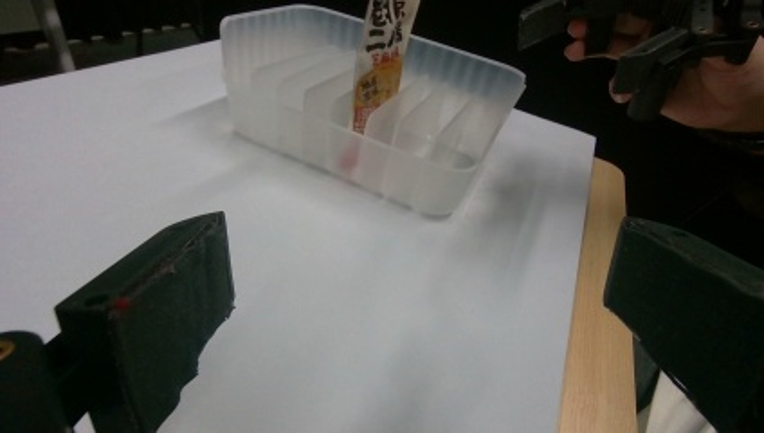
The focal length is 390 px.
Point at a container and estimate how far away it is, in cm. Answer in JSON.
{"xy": [415, 157], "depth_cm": 27.4}
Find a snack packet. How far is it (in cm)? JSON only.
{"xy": [381, 58], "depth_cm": 30.0}
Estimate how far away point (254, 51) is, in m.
0.347
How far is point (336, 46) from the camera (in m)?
0.403
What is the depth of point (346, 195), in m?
0.312
